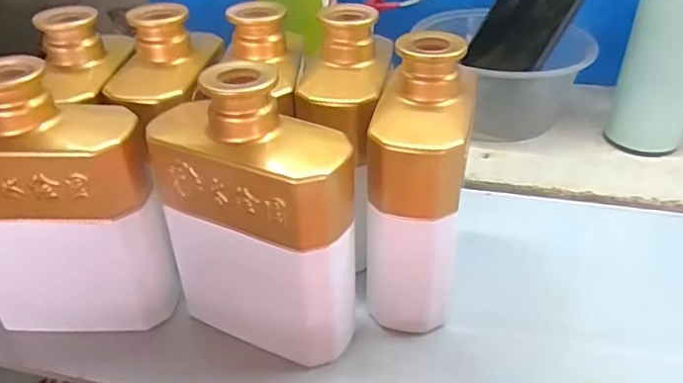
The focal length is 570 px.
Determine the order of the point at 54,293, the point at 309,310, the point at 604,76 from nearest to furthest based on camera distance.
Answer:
the point at 309,310 < the point at 54,293 < the point at 604,76

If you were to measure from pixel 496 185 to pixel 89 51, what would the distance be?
32.2cm

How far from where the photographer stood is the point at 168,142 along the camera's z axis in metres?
0.292

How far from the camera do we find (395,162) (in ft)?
0.965

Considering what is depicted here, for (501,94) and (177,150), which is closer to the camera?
(177,150)

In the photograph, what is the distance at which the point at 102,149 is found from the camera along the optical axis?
0.292 m

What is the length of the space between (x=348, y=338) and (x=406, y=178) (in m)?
0.114

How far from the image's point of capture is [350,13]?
355 mm

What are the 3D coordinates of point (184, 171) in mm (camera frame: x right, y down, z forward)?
(-80, -10, 293)

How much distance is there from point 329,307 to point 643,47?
362 millimetres

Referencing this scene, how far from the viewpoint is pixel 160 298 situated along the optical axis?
0.356 metres

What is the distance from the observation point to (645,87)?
49.1cm

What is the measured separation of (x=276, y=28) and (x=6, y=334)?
257 mm

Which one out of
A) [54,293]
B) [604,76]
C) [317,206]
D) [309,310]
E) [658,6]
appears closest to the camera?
[317,206]

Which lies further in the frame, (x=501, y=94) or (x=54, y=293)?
(x=501, y=94)

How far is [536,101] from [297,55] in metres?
0.248

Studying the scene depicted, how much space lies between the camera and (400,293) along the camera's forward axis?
0.341 metres

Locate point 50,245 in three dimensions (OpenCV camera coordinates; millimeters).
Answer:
(-163, 30, 322)

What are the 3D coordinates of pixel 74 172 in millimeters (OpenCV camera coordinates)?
(-136, -10, 294)

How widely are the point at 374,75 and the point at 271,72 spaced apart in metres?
0.106

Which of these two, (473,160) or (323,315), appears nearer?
(323,315)

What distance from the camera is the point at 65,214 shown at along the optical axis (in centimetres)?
31.0

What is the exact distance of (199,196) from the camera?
297 millimetres
